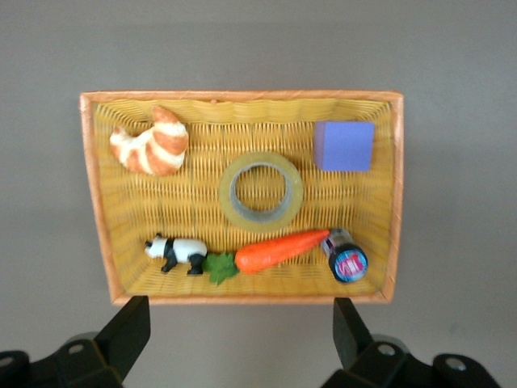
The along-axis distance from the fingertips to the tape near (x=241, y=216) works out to 0.26 metres.
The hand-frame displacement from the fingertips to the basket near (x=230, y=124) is 0.03 metres left, 0.14 metres up and 0.29 metres forward.
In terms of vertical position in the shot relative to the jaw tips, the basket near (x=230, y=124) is further up.
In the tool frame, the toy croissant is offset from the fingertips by 0.13 metres left, 0.10 metres up and 0.25 metres forward.
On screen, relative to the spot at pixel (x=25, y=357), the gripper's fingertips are higher.
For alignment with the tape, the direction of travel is left.
